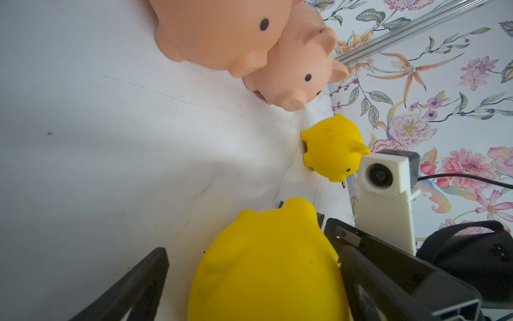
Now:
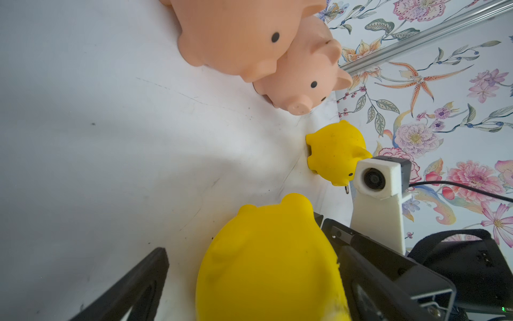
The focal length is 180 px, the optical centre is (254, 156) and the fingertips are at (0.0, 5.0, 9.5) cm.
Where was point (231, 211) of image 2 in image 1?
[226, 217]
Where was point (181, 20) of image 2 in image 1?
[157, 9]
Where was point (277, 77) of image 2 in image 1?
[269, 71]
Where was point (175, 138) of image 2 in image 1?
[157, 143]
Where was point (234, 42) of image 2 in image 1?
[218, 31]
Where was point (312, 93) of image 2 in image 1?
[306, 87]
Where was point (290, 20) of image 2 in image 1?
[280, 6]
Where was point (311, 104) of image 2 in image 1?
[305, 99]
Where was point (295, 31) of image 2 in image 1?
[286, 19]
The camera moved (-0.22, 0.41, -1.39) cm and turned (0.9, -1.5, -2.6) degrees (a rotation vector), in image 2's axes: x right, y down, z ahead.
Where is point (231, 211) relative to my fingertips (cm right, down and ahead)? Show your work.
Match in image 1: (226, 217)
Lens distortion: small
With the camera's turn undone = (226, 217) rotated by (-0.9, 1.5, 2.6) degrees = (228, 219)
Shift in y = 219 - 211 = 8 px, too small to triangulate
Depth: about 17.7 cm
Right of the camera: about -2.2 cm
Down from the camera: about 5.1 cm
From the fingertips = (right, down, depth) - fingertips = (-2.2, 5.1, 17.7) - (0.0, 5.0, 9.5) = (-2.2, 0.1, 8.2) cm
Would the fingertips close on that exact spot? no
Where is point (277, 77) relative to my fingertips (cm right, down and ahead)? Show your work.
Match in image 1: (269, 71)
Lens distortion: small
With the camera's turn undone = (269, 71) rotated by (-0.9, 1.5, 2.6) degrees = (277, 75)
Shift in y = 75 - 77 = -2 px, too small to triangulate
Depth: about 21.5 cm
Right of the camera: about 2.8 cm
Down from the camera: about -8.8 cm
From the fingertips = (right, down, depth) - fingertips = (2.8, -8.8, 21.5) - (0.0, 5.0, 9.5) = (2.8, -13.8, 12.0) cm
Would the fingertips close on that exact spot? no
